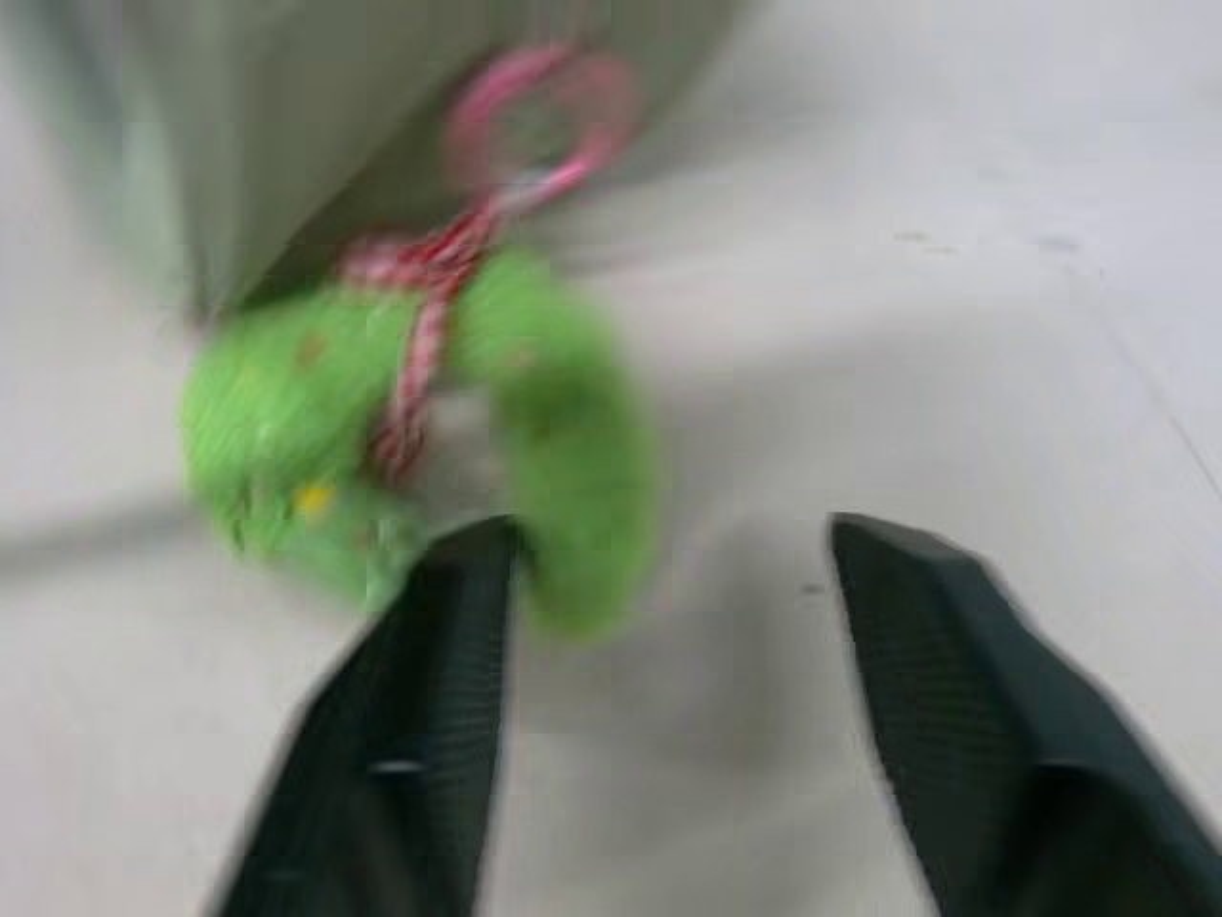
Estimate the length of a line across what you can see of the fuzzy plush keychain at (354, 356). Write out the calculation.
True span ≈ 5.9 cm
Endpoints: (195, 368), (614, 337)
Span in pixels = √((614 - 195)² + (368 - 337)²) = 420 px
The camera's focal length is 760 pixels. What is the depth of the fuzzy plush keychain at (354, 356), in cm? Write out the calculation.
Distance = focal length × true span / span in pixels = 760 × 5.9 / 420 = 10.7 cm
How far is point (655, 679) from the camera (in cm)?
11.1
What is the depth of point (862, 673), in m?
0.09
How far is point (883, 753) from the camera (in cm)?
8.7
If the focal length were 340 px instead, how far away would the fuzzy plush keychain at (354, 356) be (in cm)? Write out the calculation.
Distance = focal length × true span / span in pixels = 340 × 5.9 / 420 = 4.8 cm
